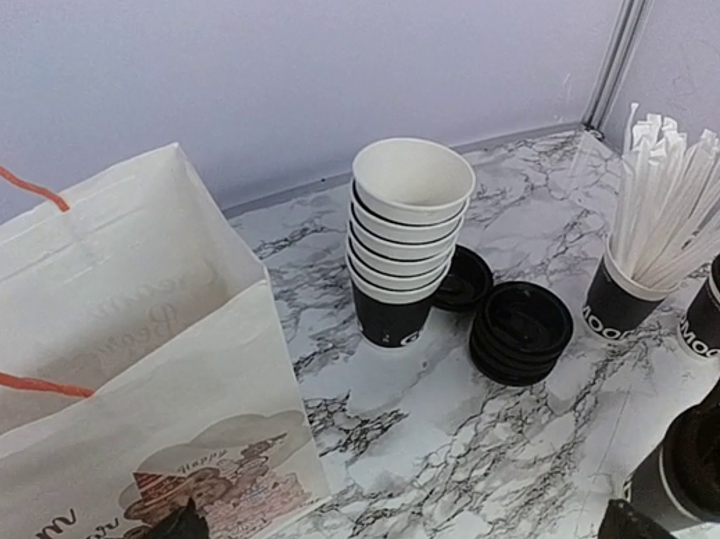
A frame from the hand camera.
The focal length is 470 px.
Operator: Would the spot at (676, 306) be more than 1000 millimeters from the camera in this shot? Answer yes or no.
Robot: No
Operator: Does the spot at (124, 446) lie beyond 87 millimeters of the camera? Answer yes or no.
Robot: Yes
Operator: From the camera's point of view, is the spot at (659, 202) more than 200 millimeters away? Answer yes or no.
Robot: Yes
Operator: Find the distance between the spot at (494, 439) and the spot at (706, 377).
Robot: Roughly 280 millimeters in a straight line.
Operator: please estimate depth for the spot at (559, 319)
Robot: Its depth is about 407 millimeters.
